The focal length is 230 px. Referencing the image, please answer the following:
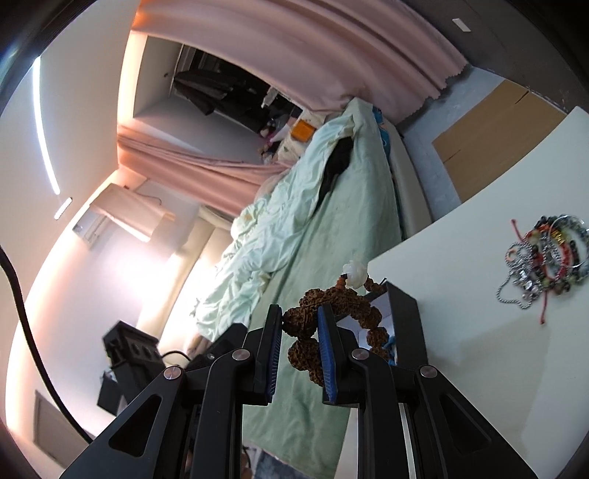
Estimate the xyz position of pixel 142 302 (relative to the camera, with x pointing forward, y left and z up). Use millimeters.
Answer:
(1782, 1495, -465)

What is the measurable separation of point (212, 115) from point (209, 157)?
2.538 ft

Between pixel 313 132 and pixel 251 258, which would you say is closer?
pixel 251 258

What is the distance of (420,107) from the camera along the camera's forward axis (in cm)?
114.4

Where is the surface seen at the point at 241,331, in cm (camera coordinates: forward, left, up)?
(17.4, 4.6, -6.3)

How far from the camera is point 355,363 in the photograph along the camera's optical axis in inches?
2.79

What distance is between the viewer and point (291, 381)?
38.8 cm

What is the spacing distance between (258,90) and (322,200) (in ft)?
7.083

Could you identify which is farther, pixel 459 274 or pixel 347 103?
pixel 347 103

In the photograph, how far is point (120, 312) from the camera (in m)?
1.630

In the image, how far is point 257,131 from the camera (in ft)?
6.843

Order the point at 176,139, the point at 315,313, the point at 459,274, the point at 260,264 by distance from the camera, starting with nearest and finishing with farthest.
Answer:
the point at 315,313 < the point at 459,274 < the point at 260,264 < the point at 176,139

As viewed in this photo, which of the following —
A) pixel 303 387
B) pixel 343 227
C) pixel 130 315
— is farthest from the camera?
pixel 130 315

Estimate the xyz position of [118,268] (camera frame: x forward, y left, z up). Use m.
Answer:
(1.767, 1.817, -0.146)

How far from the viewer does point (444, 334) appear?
7.30 inches

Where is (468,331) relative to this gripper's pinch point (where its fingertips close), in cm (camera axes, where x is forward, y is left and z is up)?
(3.3, -16.1, -3.7)

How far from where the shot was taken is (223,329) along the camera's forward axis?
3.259 ft

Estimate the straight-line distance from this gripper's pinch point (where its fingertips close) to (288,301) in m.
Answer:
0.479

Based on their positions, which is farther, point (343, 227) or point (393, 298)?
point (343, 227)

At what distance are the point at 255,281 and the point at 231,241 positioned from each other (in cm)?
169.6

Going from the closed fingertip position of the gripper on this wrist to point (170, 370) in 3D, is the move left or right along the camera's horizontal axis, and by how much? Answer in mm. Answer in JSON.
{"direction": "left", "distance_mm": 46}

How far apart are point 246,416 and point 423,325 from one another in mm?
499

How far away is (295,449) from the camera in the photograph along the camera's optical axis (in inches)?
10.40

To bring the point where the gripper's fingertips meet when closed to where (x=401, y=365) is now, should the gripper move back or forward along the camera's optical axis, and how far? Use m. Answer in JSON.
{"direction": "forward", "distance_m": 0.030}

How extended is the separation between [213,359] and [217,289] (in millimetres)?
1230

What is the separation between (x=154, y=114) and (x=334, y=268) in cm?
261.8

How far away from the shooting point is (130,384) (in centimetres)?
13.3
